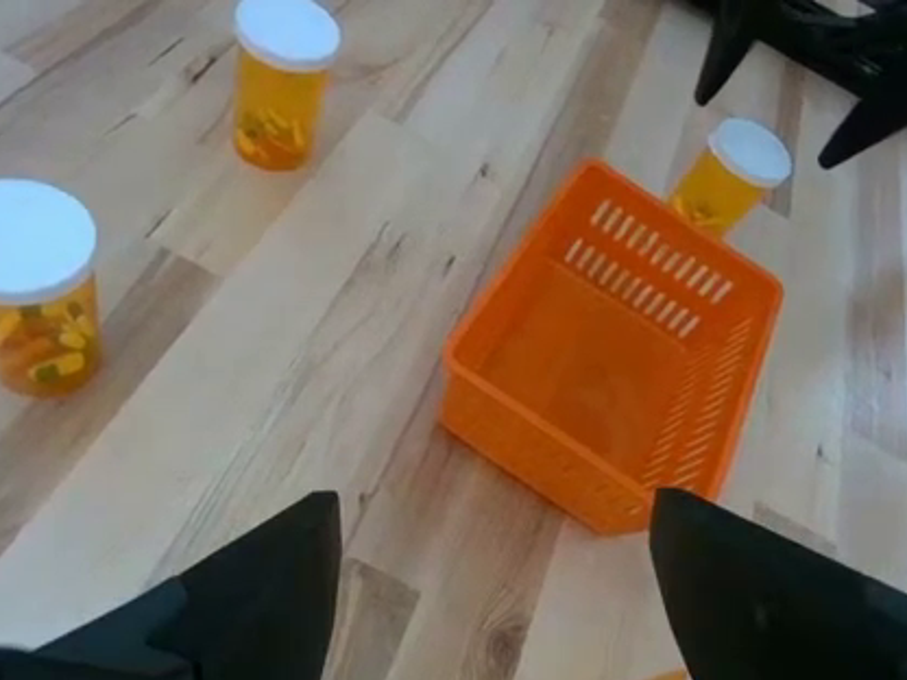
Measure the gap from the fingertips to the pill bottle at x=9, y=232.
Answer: Approx. 18.5cm
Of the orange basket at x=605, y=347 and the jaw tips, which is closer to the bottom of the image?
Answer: The jaw tips
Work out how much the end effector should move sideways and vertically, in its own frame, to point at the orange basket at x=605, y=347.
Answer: 7.2cm right / 4.1cm down
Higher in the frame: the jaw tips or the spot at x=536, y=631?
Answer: The jaw tips
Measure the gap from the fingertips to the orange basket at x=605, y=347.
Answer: Approx. 25.9cm
